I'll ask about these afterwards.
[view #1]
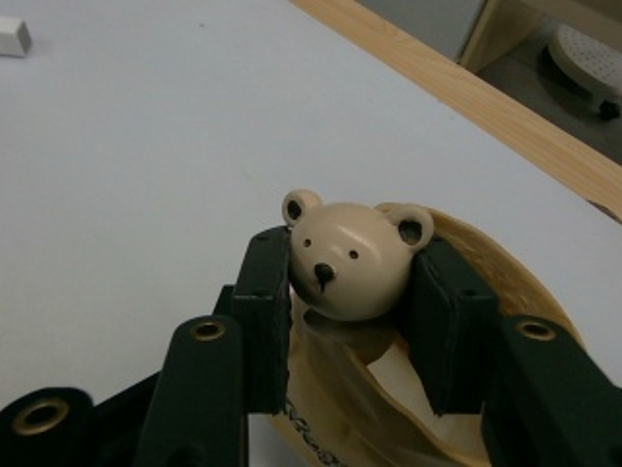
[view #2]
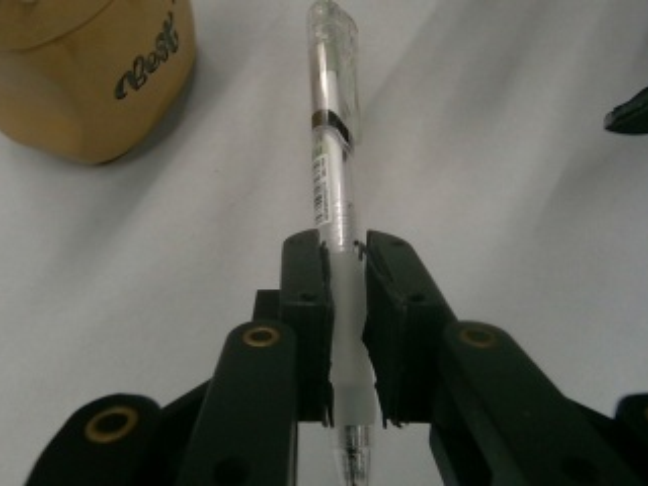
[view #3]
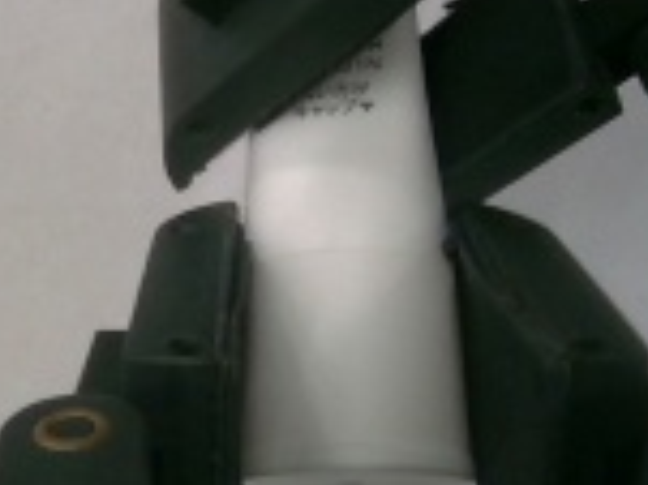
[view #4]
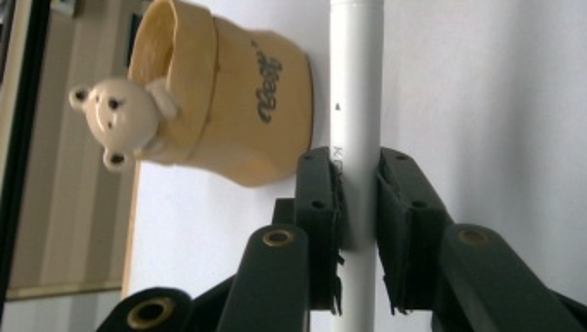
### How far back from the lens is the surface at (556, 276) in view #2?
about 0.168 m

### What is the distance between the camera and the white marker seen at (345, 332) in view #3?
about 0.078 m

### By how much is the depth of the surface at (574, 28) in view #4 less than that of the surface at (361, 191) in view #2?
0.064 m

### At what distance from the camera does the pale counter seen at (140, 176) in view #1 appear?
about 0.250 m

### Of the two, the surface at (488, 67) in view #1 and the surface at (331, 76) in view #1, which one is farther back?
the surface at (488, 67) in view #1

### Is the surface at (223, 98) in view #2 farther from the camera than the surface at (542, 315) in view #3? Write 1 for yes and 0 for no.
1

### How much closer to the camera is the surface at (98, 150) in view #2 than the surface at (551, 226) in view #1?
0.124 m

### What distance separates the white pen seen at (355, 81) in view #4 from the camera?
about 0.083 m

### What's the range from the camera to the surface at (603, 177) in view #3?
about 0.182 m

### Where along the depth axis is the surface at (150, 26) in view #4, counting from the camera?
about 0.193 m

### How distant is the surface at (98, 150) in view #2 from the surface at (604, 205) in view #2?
about 0.193 m

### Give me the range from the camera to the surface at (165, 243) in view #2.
about 0.160 m

